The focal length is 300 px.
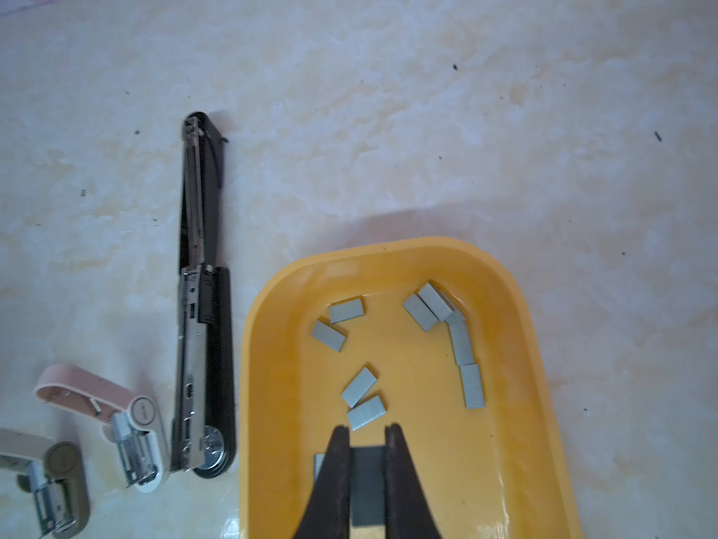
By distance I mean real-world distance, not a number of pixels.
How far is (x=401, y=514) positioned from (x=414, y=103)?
28.6 cm

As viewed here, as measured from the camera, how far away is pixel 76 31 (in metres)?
0.386

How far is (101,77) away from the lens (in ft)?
1.174

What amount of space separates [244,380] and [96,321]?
20.8 cm

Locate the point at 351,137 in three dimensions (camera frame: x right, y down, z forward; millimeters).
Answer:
(-7, -114, 277)

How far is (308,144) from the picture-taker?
28.5cm

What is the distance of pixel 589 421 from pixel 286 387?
8.10 inches

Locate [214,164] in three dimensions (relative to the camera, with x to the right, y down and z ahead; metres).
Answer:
(-0.135, -0.092, 0.284)

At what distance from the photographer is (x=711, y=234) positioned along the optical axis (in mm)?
206

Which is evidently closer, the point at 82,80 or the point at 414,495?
the point at 414,495

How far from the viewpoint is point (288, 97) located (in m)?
0.301

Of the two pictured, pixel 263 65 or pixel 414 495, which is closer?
pixel 414 495

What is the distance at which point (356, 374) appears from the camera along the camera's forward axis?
22.7 centimetres

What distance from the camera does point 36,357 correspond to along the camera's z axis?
290mm

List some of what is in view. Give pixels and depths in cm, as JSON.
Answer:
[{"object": "small olive-and-cream stapler", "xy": [60, 467], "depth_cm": 24.3}, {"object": "long black stapler", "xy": [208, 302], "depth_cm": 24.4}, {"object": "yellow plastic tray", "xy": [251, 373], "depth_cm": 18.2}, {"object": "small pink-and-white stapler", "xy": [142, 413], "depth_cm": 24.1}, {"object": "marbled beige tabletop", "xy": [402, 116], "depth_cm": 27.2}]

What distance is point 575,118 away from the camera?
242 mm

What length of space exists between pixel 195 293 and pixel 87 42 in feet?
1.215

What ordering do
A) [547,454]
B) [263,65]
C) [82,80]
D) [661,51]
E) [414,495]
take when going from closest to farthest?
[414,495], [547,454], [661,51], [263,65], [82,80]
